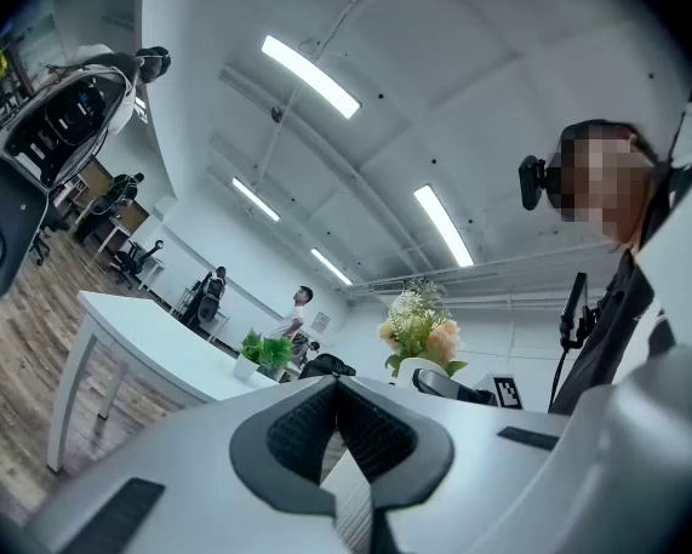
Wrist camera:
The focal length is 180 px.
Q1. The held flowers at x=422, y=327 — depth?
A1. 0.251 m

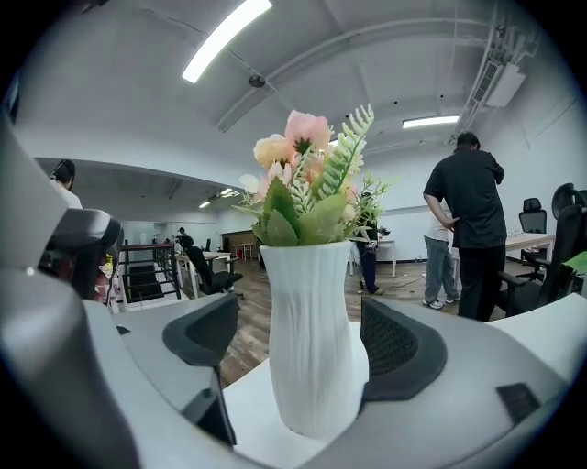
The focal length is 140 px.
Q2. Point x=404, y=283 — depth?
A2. 1.971 m

